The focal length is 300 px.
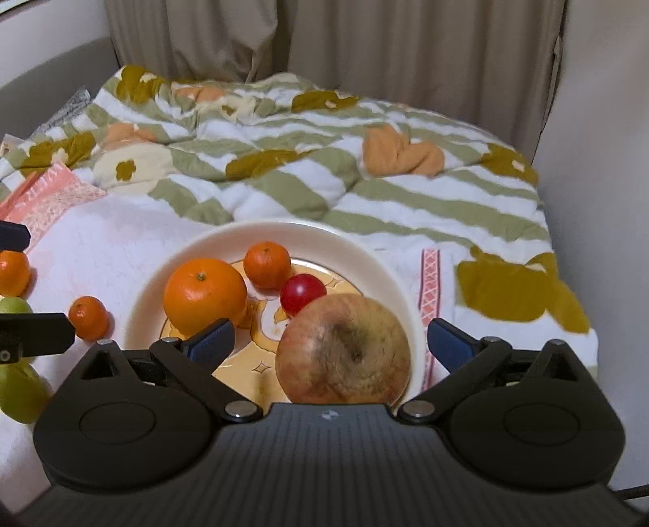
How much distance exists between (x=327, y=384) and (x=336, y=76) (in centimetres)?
133.5

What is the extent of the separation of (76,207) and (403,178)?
2.174 ft

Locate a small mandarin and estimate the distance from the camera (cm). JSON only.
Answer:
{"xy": [268, 264], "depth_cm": 21.6}

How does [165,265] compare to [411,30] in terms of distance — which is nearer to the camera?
[165,265]

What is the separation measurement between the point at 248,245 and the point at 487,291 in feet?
1.036

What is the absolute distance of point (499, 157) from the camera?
0.775 metres

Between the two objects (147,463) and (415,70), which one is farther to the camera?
(415,70)

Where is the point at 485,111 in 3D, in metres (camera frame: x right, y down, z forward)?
(0.667, -0.589, 1.065)

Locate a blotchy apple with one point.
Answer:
(345, 353)

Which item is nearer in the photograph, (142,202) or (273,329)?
(273,329)

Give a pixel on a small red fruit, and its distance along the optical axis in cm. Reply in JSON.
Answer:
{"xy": [302, 290], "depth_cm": 20.4}

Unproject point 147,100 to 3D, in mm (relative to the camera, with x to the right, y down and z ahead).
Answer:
(-642, -527, 833)

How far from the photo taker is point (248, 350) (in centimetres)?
19.5

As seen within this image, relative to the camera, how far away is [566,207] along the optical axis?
0.703 meters

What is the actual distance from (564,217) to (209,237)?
0.950 m

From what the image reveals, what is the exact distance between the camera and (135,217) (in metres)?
0.302

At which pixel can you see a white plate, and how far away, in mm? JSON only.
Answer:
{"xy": [284, 231], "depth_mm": 242}

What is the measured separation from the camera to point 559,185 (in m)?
0.753

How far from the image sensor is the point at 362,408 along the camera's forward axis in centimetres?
5.8

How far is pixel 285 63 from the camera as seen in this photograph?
1142 millimetres

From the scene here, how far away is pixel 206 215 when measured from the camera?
20.25 inches
